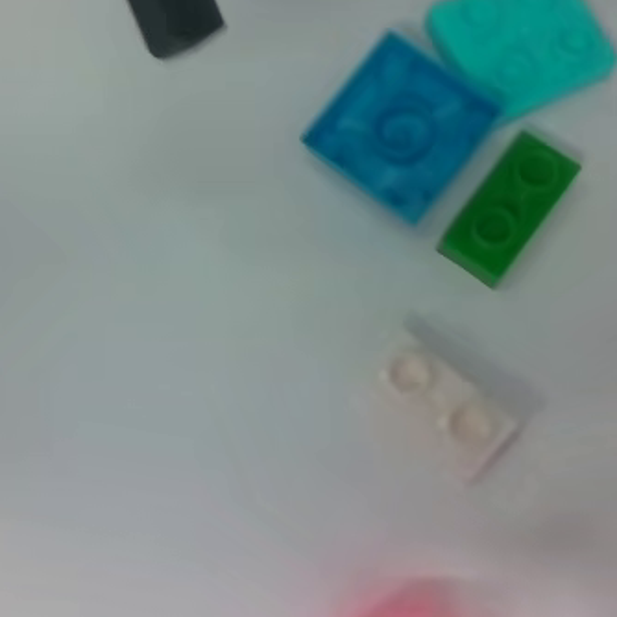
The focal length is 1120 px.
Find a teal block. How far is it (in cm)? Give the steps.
Location: (521, 36)
Endpoints: (458, 69), (589, 9)
Size in the image = √((589 - 458)² + (69 - 9)²) = 144 px
True size ≈ 3.3 cm
Depth = focal length · true size / size in the image = 1120 · 3.3 / 144 = 25.7 cm
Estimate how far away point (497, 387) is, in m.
0.242
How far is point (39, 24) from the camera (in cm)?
27.3
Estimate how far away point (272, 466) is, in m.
0.242
